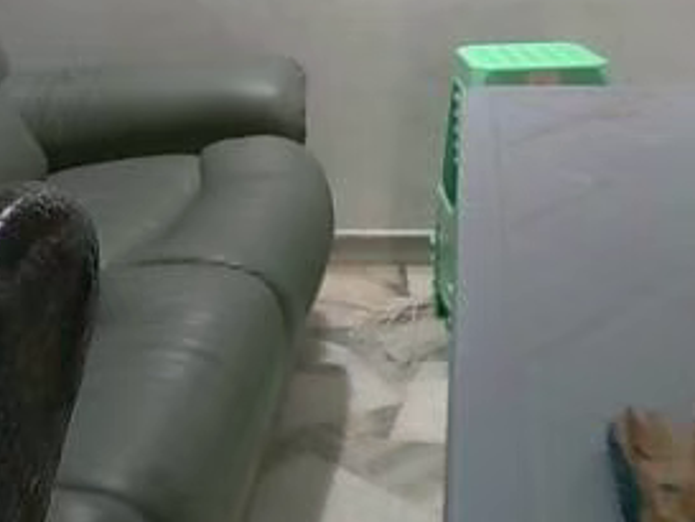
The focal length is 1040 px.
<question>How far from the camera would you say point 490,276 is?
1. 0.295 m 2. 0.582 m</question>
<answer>2. 0.582 m</answer>
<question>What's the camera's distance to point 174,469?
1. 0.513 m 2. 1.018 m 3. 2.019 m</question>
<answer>2. 1.018 m</answer>
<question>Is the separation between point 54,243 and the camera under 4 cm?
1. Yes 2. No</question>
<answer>2. No</answer>
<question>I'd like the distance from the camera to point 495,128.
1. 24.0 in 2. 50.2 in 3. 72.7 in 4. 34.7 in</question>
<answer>4. 34.7 in</answer>
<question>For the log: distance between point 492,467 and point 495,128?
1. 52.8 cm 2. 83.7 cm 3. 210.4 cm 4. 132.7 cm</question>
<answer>1. 52.8 cm</answer>
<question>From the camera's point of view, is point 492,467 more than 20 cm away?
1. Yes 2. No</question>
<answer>1. Yes</answer>
